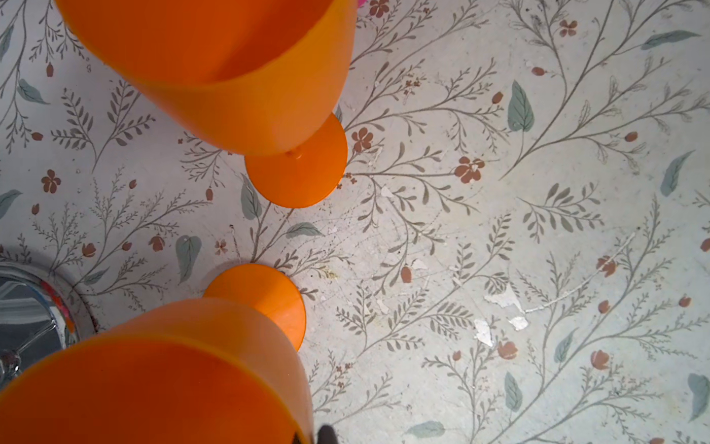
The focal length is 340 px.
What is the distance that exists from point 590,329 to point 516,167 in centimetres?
11.0

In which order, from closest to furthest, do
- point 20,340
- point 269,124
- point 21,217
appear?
point 269,124
point 20,340
point 21,217

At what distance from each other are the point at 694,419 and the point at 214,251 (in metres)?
0.33

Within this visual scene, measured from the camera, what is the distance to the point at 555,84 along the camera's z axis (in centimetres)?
25.7

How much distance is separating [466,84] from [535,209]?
9.3cm

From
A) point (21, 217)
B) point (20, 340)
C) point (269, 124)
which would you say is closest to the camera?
point (269, 124)

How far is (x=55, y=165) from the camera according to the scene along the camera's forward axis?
0.804 feet

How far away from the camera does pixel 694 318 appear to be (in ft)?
0.79

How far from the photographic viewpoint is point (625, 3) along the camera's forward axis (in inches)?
10.39

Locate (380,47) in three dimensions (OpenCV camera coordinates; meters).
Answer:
(0.016, -0.115, 0.259)

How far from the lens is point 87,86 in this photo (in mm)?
253

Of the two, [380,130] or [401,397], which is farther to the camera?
[380,130]

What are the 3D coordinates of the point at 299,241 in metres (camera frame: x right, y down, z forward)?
(-0.041, 0.014, 0.242)

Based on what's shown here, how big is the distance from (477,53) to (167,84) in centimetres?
23.4

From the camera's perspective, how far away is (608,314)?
0.24 meters

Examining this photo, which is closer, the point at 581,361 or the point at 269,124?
the point at 269,124

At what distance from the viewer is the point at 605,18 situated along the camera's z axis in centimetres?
26.3

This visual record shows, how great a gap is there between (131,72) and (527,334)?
0.25m

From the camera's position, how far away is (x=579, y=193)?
0.817 ft

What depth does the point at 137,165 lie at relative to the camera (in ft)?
0.81

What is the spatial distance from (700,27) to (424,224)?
211 millimetres

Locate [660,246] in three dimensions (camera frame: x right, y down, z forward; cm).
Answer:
(19.3, 1.7, 24.6)

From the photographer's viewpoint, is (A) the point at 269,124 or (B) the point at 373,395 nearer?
(A) the point at 269,124
